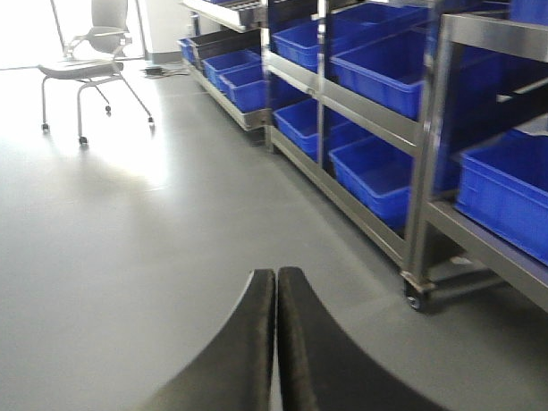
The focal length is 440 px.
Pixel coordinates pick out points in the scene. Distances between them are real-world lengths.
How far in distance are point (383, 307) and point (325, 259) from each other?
1.015ft

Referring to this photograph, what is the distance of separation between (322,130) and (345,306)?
78.2 centimetres

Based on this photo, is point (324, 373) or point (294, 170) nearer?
point (324, 373)

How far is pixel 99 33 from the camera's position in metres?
2.925

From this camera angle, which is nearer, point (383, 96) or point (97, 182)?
point (383, 96)

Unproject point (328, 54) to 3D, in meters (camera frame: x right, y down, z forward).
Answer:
(0.211, -0.589, 1.711)

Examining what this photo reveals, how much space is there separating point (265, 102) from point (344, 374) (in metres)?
2.500

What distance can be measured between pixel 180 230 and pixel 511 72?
1.336 metres

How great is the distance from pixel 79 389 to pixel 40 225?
0.996 metres

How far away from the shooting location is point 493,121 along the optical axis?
127.9 cm

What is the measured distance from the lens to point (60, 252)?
1.764 metres

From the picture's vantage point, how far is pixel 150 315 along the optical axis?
1435 mm

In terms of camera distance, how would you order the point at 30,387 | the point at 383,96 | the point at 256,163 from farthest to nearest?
the point at 256,163 > the point at 383,96 > the point at 30,387

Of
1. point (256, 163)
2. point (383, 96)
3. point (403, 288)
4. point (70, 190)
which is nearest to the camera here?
point (383, 96)

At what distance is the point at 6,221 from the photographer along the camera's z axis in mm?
1989

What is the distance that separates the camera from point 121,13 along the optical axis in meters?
2.857

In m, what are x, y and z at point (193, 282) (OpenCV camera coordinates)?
(-0.287, 0.274, 1.576)

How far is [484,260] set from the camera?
109.7 cm

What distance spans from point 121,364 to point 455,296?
1.060m

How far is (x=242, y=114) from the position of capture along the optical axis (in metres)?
2.560

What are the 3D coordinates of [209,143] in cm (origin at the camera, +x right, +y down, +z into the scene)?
(-40.7, -39.0, 275.5)

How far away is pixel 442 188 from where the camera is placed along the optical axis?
4.140ft

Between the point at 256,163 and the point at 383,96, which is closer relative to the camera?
the point at 383,96
